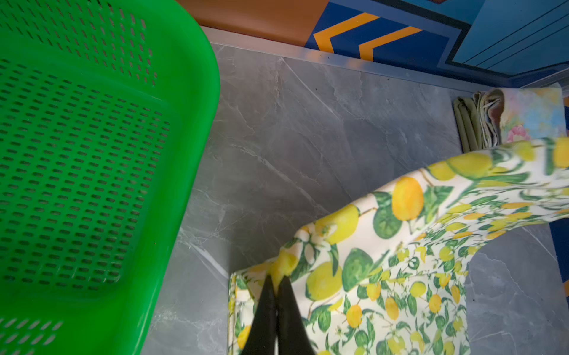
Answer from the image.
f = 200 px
For this image, determine the depth of the olive-green skirt @ (464,123). [mm] Digits only.
363
Between the bright green perforated basket @ (77,154) and the point at (447,343), which is nearer the lens?
bright green perforated basket @ (77,154)
In terms of distance from the camera, does the point at (294,104) exceed the point at (132,296)? Return a boolean.
True
Does the point at (373,330) appear deeper in the image than the point at (71,187)? Return a boolean.
True
